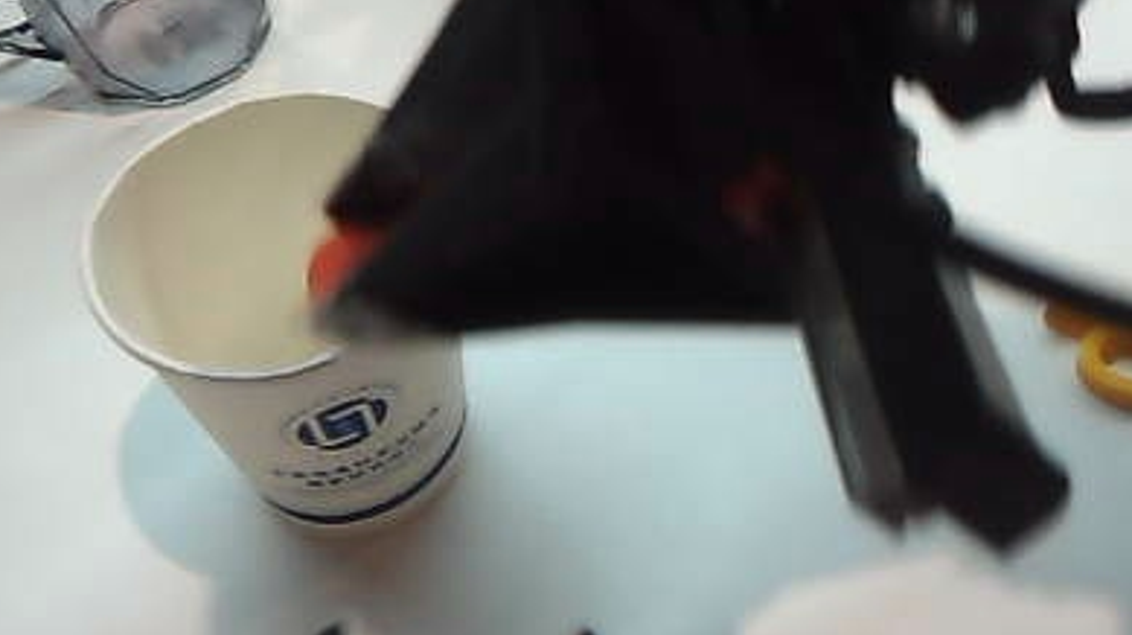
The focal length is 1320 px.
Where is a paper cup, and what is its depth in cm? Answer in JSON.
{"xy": [341, 429], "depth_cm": 26.2}
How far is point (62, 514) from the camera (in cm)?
31.7
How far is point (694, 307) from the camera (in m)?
0.182
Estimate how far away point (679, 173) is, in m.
0.153
